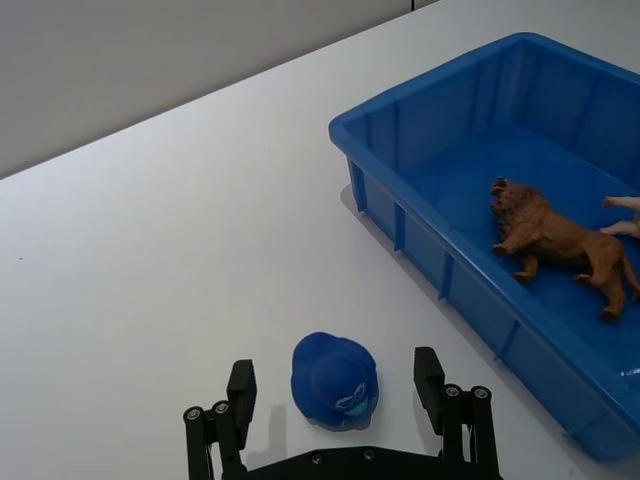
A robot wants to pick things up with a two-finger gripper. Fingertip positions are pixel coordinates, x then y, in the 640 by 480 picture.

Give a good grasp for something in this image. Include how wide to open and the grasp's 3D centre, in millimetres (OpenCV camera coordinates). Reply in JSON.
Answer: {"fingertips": [[274, 405], [393, 358]], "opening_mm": 68, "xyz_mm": [7, 79, 211]}

